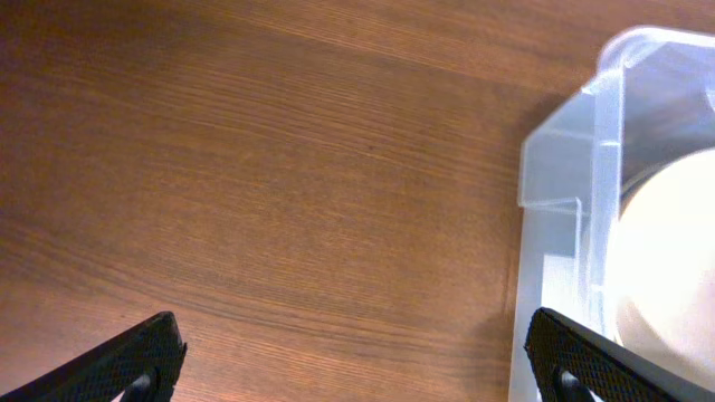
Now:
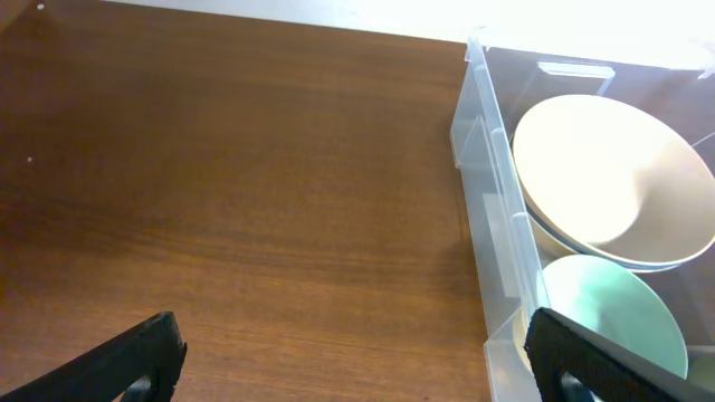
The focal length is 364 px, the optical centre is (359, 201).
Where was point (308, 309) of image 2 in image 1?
[308, 385]
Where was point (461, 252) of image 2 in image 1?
[498, 330]
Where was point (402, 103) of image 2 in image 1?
[464, 83]
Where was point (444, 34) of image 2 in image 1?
out of view
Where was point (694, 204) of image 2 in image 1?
out of view
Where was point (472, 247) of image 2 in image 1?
[512, 323]
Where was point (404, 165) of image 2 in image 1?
[450, 194]
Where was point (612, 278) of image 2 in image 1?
out of view
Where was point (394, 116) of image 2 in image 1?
[449, 107]
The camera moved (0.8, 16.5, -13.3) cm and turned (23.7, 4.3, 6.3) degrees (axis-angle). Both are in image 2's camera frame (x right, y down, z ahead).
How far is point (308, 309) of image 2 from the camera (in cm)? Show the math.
Same point in image 1: (308, 385)
Lens distortion: small
Corrected for the turn = (308, 385) rotated by (-23.7, -4.3, -6.3) degrees = (293, 658)
Shift in y = 658 - 309 = 349 px
Pixels from centre = 658 - 201 = 457 px
Depth = (focal length × move down - pixels from centre × move ahead) / shift = (364 × 16.5 - 457 × (-13.3)) / 349 = (6006 - (-6078.1)) / 349 = 12084.1 / 349 = 34.6 cm
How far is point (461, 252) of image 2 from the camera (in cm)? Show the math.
Same point in image 1: (498, 330)
Lens distortion: small
Corrected for the turn = (498, 330) rotated by (-23.7, -4.3, -6.3) degrees = (526, 513)
Shift in y = 513 - 252 = 261 px
Pixels from centre = 513 - 201 = 312 px
Depth = (focal length × move down - pixels from centre × move ahead) / shift = (364 × 16.5 - 312 × (-13.3)) / 261 = (6006 - (-4149.6)) / 261 = 10155.6 / 261 = 38.9 cm
